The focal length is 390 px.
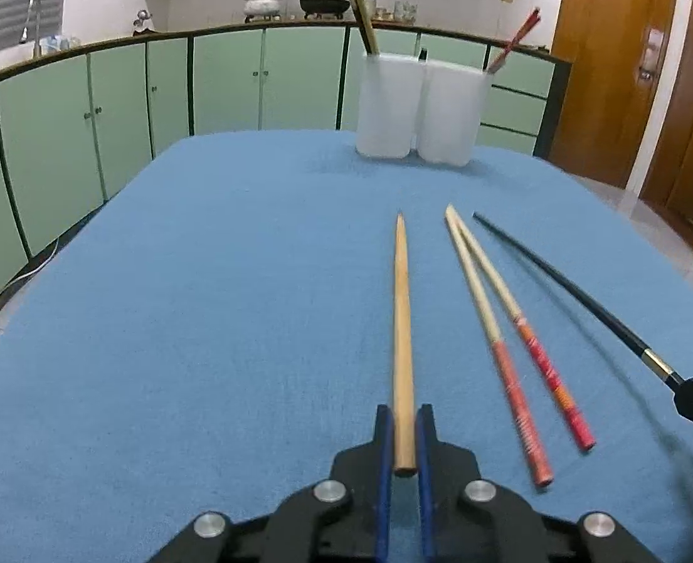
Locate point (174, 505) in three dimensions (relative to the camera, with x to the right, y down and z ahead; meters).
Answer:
(-0.067, 0.079, 0.115)

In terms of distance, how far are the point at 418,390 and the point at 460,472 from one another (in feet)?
0.291

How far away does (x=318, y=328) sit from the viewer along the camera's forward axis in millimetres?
196

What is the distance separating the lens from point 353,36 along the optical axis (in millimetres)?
1761

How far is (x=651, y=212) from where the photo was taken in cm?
206.6

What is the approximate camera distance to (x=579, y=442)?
0.138 m

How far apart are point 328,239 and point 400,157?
22.5cm

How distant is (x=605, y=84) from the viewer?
79.41 inches

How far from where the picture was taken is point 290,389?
6.44 inches

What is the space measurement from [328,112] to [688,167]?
268.4cm

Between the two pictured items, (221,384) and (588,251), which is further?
(588,251)

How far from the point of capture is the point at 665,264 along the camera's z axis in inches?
11.72

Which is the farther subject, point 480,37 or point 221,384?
point 480,37

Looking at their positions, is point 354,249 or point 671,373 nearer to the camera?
point 671,373

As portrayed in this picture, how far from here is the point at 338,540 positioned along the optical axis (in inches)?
2.29

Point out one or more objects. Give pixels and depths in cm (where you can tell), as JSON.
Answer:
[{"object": "wooden chopstick", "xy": [402, 315]}, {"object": "counter", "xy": [182, 303], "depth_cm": 20.9}]

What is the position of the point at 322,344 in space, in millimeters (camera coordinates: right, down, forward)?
(-12, 30, 187)

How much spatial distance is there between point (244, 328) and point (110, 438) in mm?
89
